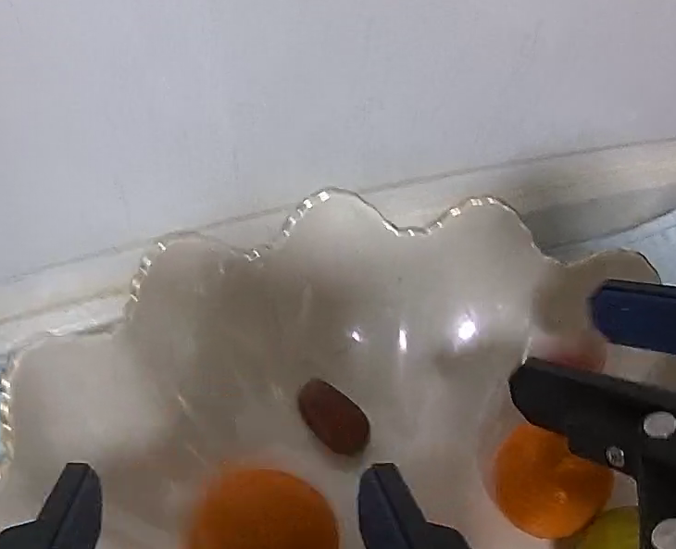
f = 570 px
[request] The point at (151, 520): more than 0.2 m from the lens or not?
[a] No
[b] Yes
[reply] a
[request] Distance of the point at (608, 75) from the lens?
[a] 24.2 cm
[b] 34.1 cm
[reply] a
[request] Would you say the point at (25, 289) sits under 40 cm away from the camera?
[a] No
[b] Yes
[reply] b
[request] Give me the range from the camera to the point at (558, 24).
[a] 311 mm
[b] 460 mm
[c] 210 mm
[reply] c
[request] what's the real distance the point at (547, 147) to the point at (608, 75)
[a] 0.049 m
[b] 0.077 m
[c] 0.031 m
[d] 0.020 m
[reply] a
